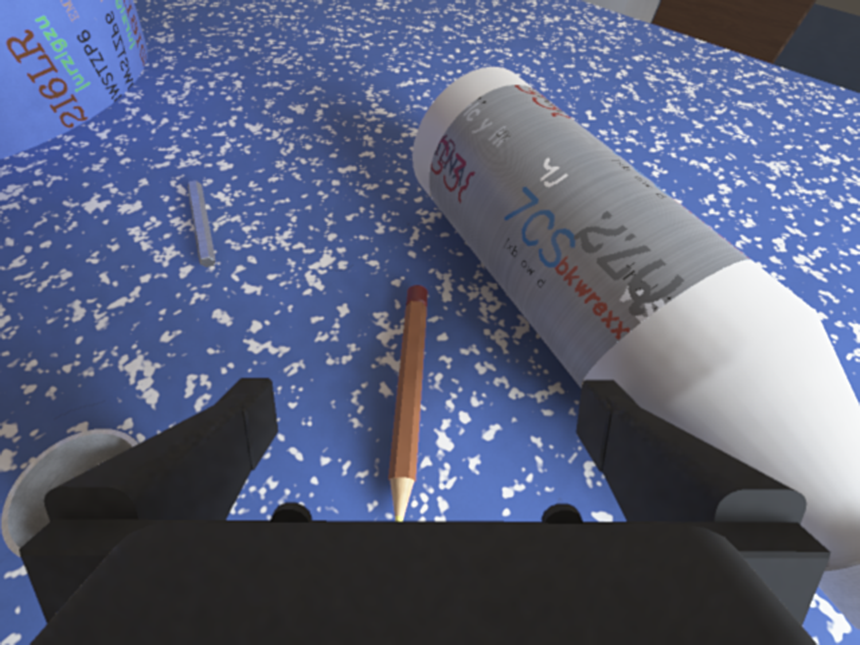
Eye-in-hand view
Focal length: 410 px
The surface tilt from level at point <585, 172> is 12 deg.
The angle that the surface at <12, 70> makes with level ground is 82 deg.
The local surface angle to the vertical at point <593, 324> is 24 deg.
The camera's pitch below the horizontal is 55 deg.
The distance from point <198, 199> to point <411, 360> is 128 millimeters.
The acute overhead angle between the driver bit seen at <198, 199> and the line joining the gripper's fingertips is 67 deg.
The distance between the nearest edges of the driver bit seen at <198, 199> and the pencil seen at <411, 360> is 81 millimeters.
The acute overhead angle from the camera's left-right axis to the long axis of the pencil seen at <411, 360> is 87 deg.
